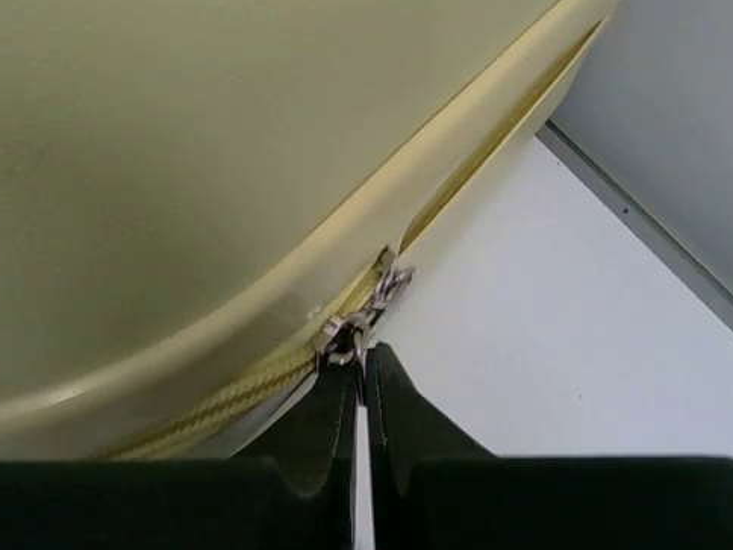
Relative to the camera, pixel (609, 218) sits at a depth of 13.1 in.
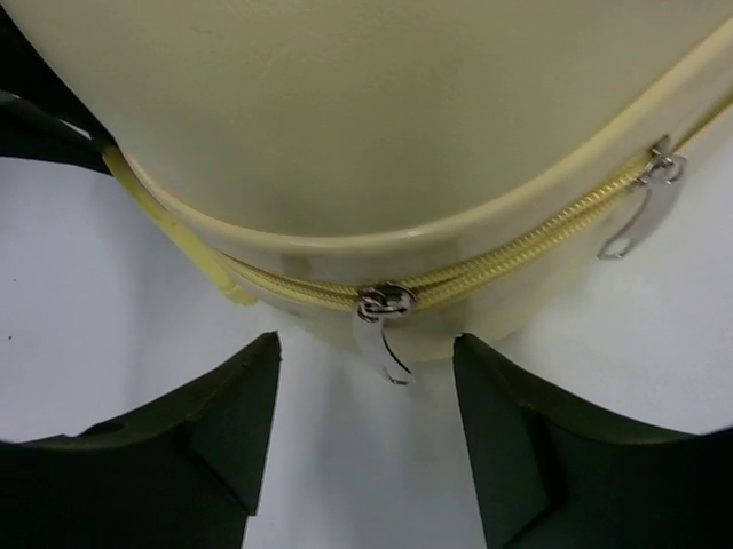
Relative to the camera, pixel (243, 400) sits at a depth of 4.2 in.
